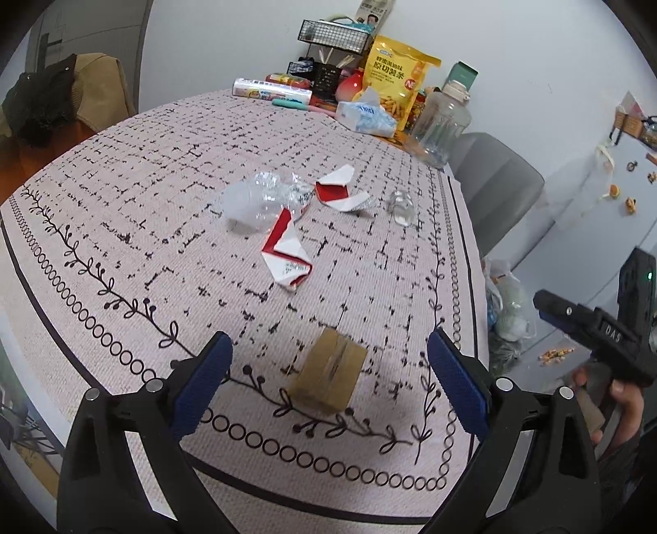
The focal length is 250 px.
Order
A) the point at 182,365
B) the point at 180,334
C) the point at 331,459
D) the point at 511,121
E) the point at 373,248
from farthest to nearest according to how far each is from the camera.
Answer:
the point at 511,121
the point at 373,248
the point at 180,334
the point at 331,459
the point at 182,365

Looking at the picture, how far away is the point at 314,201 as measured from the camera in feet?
0.94

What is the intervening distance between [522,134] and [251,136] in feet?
3.48

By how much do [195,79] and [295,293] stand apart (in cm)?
147.8

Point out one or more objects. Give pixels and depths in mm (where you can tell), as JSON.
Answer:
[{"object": "red-and-white torn carton scrap", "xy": [286, 256], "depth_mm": 213}, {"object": "patterned tablecloth", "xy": [122, 205], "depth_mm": 193}, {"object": "crumpled clear plastic wrapper", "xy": [263, 201]}]

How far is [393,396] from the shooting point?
163mm

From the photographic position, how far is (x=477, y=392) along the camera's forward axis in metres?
0.07

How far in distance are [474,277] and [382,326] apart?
0.18 m

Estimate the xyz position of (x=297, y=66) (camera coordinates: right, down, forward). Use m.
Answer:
(-0.115, -0.748, 0.743)

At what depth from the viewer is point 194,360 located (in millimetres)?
81

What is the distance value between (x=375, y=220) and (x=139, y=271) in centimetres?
25.8

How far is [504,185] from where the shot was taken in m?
0.68

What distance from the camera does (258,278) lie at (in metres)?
0.20

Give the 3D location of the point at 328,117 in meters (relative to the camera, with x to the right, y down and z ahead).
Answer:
(0.001, -0.358, 0.548)

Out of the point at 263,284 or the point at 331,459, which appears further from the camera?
the point at 263,284

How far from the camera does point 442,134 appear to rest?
1.629ft

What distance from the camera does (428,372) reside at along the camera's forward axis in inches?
7.27

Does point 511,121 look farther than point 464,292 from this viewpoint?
Yes
